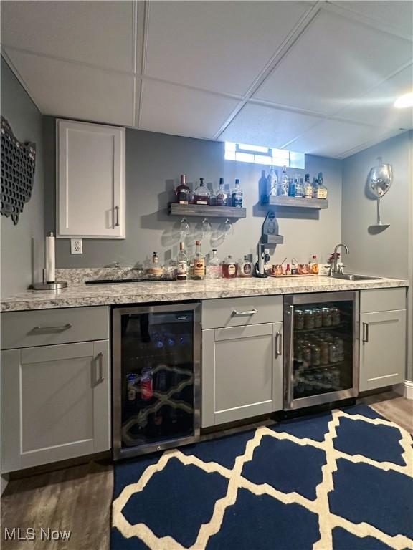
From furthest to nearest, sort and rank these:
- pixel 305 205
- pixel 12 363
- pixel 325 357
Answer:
pixel 305 205 > pixel 325 357 > pixel 12 363

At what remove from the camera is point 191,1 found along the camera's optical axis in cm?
105

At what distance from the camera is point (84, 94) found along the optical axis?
164cm

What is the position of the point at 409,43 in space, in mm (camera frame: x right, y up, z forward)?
(1007, 1153, 1273)

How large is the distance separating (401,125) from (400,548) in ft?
8.73

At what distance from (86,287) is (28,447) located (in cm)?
94

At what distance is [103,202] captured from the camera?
202cm

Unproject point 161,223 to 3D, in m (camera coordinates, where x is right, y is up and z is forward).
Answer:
(-0.39, 0.44, 2.22)

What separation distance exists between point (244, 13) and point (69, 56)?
0.90m

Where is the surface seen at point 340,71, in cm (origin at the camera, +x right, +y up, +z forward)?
(77, 116, 146)

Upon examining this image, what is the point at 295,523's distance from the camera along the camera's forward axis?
1.10 m

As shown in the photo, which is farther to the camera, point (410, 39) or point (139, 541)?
point (410, 39)

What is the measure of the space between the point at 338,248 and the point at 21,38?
9.60ft

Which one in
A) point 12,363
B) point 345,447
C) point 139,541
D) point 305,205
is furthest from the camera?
point 305,205

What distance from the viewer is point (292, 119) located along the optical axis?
6.45ft

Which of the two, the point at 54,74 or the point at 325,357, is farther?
the point at 325,357

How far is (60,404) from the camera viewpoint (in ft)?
4.39

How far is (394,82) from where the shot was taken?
5.12 ft

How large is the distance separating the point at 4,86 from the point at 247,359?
2091 millimetres

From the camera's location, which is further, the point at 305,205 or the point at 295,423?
the point at 305,205

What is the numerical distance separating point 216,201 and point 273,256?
0.80 metres

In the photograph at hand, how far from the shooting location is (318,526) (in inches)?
42.9

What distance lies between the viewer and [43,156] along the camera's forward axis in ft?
6.18
